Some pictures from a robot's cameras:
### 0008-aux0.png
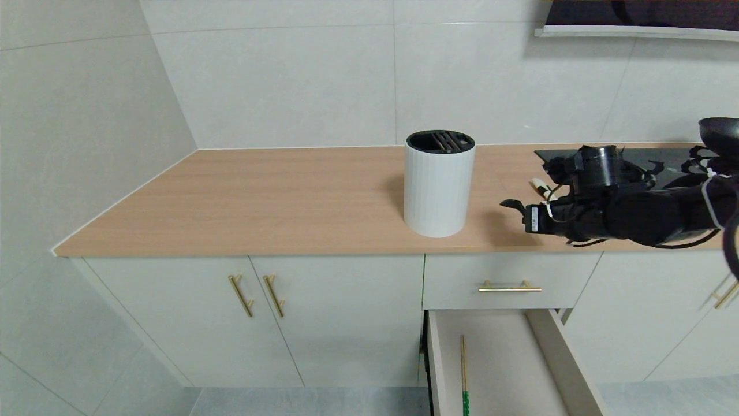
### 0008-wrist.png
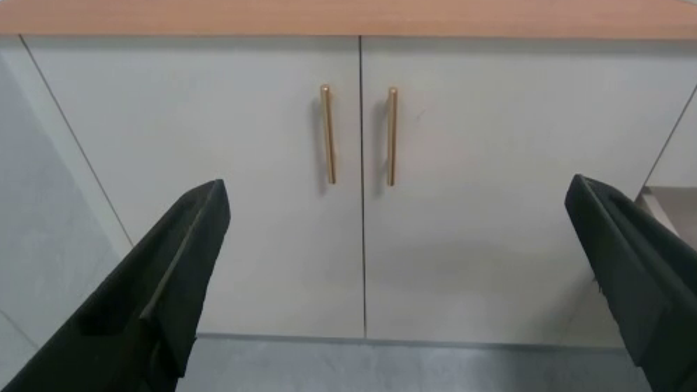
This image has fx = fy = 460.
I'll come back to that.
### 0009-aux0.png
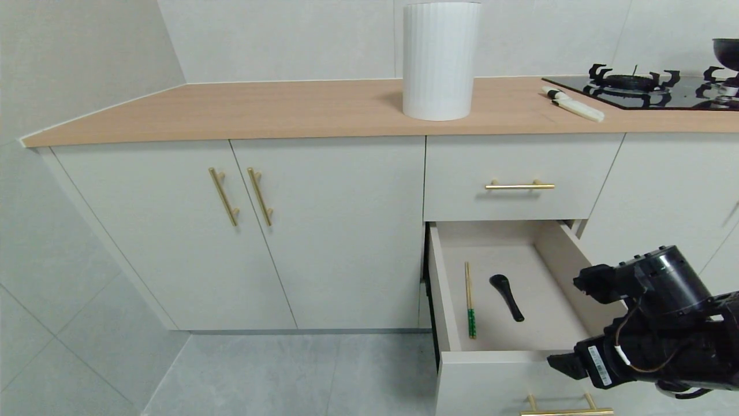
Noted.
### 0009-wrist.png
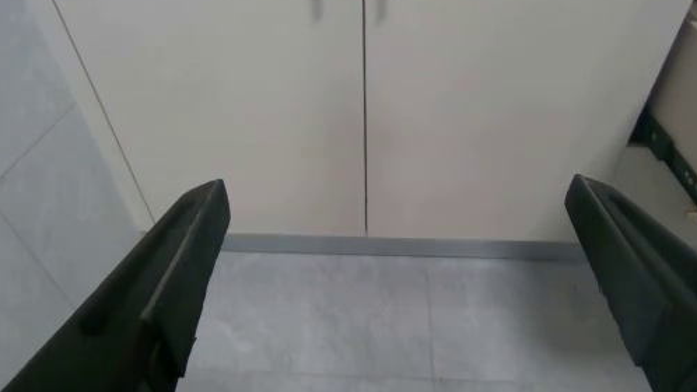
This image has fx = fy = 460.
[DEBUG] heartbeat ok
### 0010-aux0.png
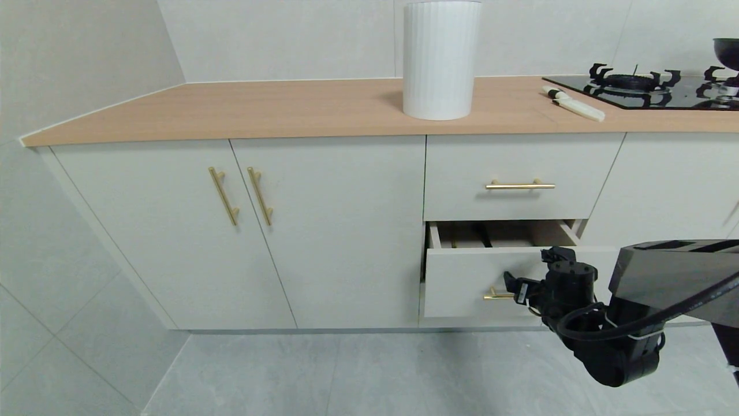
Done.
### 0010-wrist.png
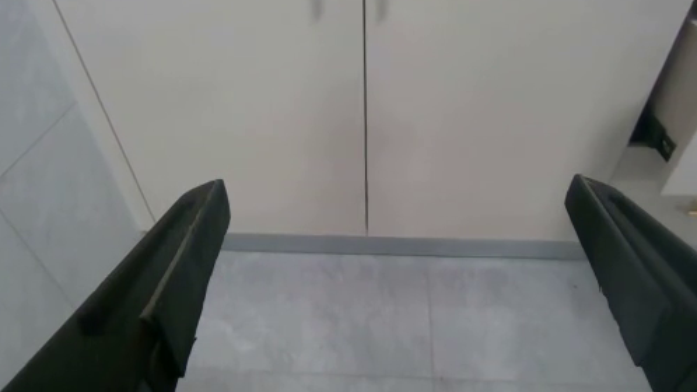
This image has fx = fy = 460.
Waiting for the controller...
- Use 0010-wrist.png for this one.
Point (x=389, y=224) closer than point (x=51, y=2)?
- No
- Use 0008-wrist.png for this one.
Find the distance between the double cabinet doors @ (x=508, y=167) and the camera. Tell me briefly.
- The double cabinet doors @ (x=508, y=167) sits about 65.9 cm away.
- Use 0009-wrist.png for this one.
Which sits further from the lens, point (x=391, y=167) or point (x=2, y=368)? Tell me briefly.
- I'd go with point (x=391, y=167).
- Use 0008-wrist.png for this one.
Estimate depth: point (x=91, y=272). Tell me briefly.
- Depth: 77.6 cm.
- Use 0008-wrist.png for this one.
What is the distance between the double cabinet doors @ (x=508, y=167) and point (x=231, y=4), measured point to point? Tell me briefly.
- Roughly 43.3 cm.
